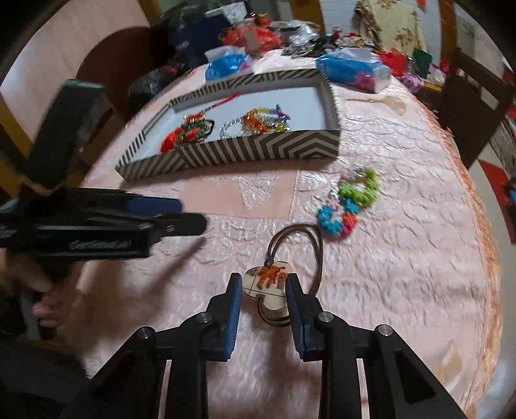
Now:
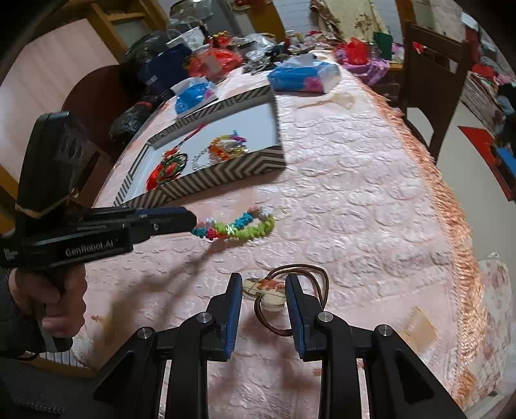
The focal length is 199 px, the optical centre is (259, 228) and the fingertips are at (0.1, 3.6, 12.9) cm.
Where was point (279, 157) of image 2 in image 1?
[334, 144]
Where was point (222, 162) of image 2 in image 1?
[262, 135]
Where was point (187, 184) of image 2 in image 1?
[213, 152]
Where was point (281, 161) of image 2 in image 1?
[334, 149]
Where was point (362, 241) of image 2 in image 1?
[416, 261]
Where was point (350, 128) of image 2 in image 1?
[403, 134]
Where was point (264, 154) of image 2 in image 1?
[318, 136]
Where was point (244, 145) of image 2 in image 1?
[286, 123]
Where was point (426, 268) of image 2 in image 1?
[466, 302]
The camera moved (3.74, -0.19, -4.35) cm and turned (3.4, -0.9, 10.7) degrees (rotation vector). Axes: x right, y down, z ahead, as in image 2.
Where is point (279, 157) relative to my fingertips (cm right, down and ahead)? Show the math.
In image 1: (334, 144)
Lens distortion: too large to triangulate
Depth by eye: about 22.1 cm
Right of the camera: about 2.4 cm
Down from the camera: about -8.3 cm
From the fingertips = (right, down, depth) - fingertips = (2.4, -8.3, 22.1) - (0.1, 3.6, 12.9) = (2.3, -11.9, 9.2) cm
Would closing now pinch that exact spot? no
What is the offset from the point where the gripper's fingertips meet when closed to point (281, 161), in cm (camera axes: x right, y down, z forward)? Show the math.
In image 1: (334, 149)
Lens distortion: too large to triangulate
Depth by eye: about 22.6 cm
Right of the camera: about 2.6 cm
Down from the camera: about -8.0 cm
From the fingertips = (right, down, depth) - fingertips = (2.6, -8.0, 22.6) - (0.1, 3.6, 12.9) = (2.5, -11.6, 9.7) cm
Would closing now pinch that exact spot? no
